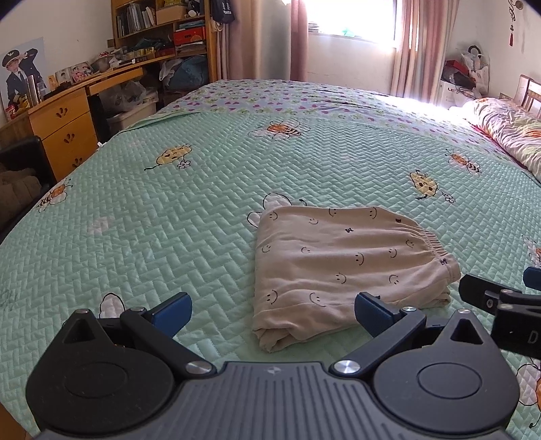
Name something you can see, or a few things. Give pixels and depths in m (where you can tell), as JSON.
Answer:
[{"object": "heart-print sheet", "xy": [287, 98], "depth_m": 0.974}, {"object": "wooden desk", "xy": [64, 122]}, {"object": "green quilted bedspread", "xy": [169, 220], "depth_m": 0.378}]

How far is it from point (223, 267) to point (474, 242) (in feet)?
1.385

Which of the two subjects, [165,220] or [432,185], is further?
[432,185]

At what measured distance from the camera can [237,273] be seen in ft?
1.000

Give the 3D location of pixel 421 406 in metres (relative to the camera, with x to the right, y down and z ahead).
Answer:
(0.035, 0.041, 0.043)

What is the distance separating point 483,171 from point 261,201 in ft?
2.331

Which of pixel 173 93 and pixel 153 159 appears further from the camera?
pixel 173 93

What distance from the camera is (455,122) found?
1.010m

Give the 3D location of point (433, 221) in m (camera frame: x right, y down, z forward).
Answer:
(0.284, -0.025, 0.386)

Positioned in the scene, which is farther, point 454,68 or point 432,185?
point 454,68

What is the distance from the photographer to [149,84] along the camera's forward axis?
5.633ft

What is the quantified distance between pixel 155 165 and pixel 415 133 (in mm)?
828

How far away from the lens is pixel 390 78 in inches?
72.00

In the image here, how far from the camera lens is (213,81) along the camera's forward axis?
1.764 m

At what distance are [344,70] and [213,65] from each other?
3.798 ft

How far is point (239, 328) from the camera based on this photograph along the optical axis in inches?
9.86

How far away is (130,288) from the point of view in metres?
0.281

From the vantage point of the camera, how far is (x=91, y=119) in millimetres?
1047
